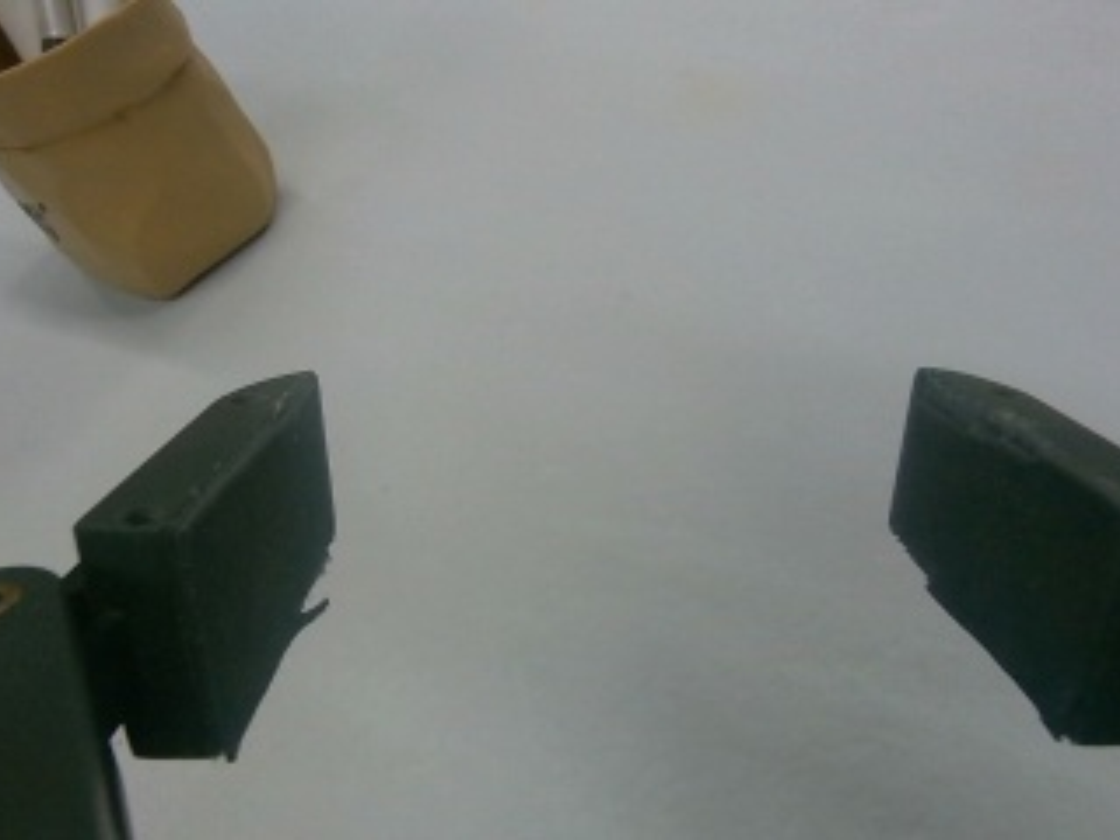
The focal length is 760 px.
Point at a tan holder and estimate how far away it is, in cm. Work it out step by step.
Pixel: (113, 138)
Edges: (16, 194), (211, 70)
Size in pixels = sqrt((211 - 16)**2 + (194 - 70)**2) = 231 px
True size ~ 6.4 cm
Distance from the camera = focal length * true size / size in pixels = 760 * 6.4 / 231 = 21.1 cm
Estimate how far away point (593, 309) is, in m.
0.21
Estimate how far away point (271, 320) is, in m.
0.23
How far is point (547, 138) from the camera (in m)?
0.26
